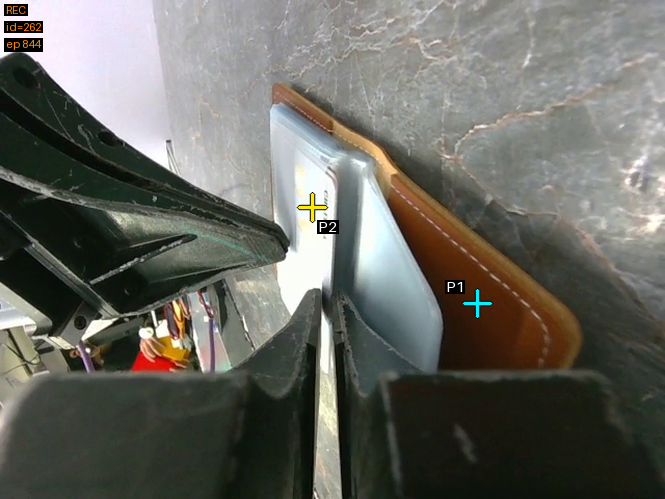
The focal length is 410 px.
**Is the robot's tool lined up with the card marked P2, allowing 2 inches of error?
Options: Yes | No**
Yes

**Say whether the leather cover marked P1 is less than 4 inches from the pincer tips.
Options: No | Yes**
Yes

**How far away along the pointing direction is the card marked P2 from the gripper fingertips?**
0.8 inches.

